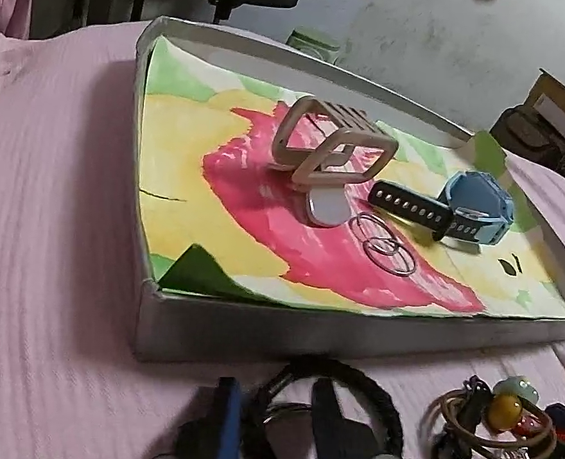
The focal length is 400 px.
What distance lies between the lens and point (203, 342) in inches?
4.10

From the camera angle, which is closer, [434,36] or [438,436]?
[438,436]

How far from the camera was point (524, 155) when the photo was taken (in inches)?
51.98

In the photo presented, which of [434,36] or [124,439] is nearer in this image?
[124,439]

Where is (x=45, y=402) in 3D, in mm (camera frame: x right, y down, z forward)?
(-64, 44, 85)

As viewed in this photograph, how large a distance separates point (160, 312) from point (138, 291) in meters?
0.011

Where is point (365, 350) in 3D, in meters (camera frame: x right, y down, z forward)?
(0.030, 0.042, 0.134)

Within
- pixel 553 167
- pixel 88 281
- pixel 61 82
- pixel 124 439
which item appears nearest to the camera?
pixel 124 439

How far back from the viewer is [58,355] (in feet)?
0.314

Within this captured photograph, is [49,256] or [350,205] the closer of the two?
[49,256]

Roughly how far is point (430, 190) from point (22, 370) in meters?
0.282

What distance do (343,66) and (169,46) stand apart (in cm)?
202.9

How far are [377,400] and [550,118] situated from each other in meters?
1.740

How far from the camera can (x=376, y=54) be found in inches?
80.58

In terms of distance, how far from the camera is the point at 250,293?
0.093m

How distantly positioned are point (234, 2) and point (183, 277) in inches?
57.58

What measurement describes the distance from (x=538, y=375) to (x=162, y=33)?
0.332 m

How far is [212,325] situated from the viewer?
0.323 ft

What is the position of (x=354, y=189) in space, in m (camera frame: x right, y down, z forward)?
(0.043, -0.025, 0.235)

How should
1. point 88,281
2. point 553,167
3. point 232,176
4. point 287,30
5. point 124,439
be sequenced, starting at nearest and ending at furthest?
point 124,439 → point 88,281 → point 232,176 → point 553,167 → point 287,30

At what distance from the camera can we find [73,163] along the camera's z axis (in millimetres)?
158

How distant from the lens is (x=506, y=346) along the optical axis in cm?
19.2

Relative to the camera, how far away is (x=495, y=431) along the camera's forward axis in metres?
0.140
